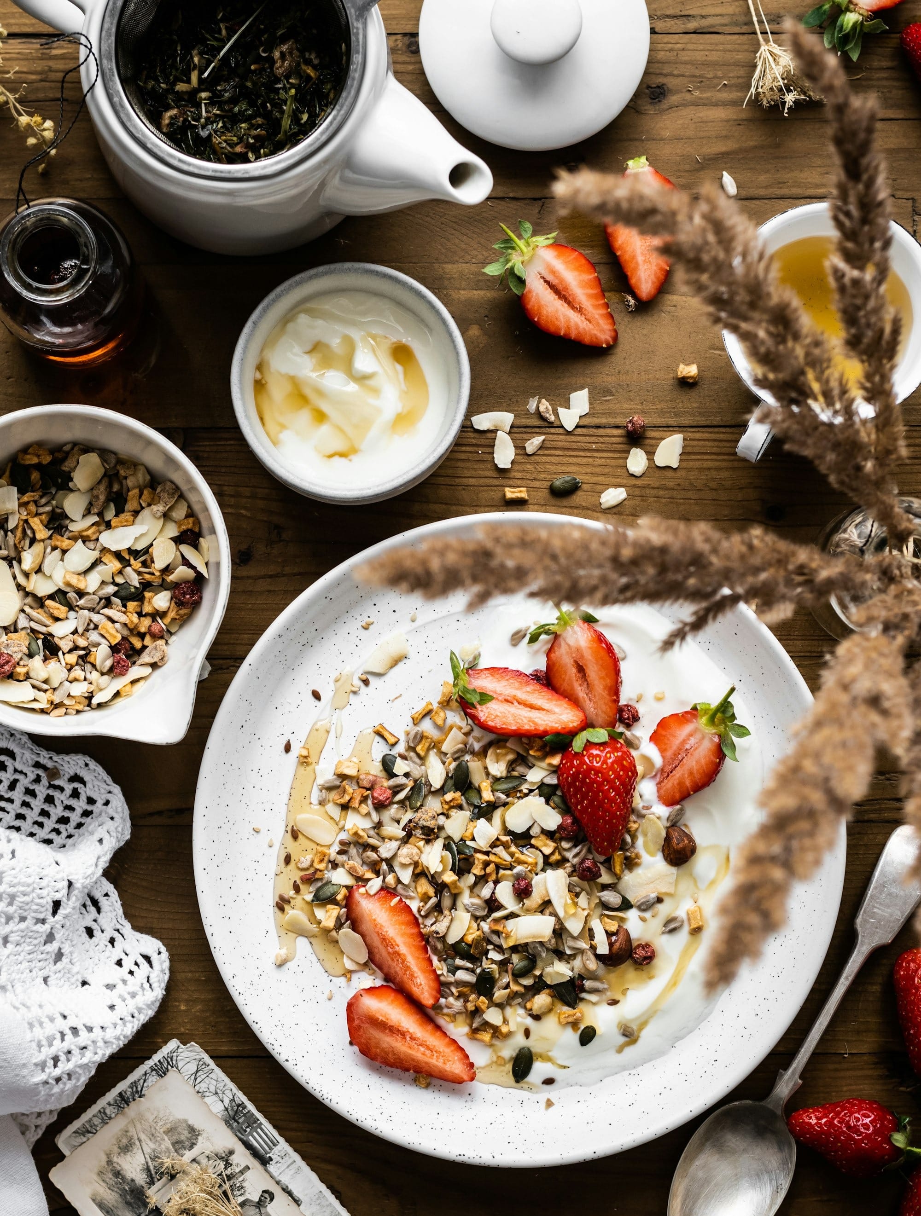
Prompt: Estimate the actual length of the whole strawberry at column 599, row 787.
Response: About 4.5 cm

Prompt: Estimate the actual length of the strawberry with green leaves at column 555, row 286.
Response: About 6.1 cm

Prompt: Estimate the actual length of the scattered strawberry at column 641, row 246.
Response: About 5.3 cm

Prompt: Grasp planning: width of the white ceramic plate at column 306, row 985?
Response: About 23.3 cm

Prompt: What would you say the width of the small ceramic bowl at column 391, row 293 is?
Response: About 8.7 cm

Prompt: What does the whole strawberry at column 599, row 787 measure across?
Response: About 2.6 cm

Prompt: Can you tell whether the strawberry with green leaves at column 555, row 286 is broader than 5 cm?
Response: No

